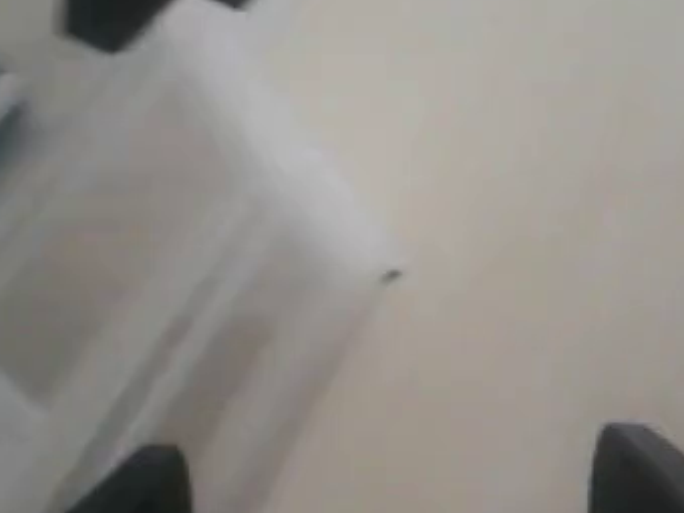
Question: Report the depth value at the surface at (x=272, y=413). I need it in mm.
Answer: The surface at (x=272, y=413) sits about 393 millimeters away.

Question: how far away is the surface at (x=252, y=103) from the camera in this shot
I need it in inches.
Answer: It's 15.6 inches away.

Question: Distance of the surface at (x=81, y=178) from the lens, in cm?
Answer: Somewhere near 34.3 centimeters.

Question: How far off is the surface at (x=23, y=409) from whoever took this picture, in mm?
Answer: The surface at (x=23, y=409) sits about 323 millimeters away.

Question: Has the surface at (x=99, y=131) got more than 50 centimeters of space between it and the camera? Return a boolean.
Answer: false

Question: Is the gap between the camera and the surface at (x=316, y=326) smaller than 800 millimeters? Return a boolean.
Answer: true

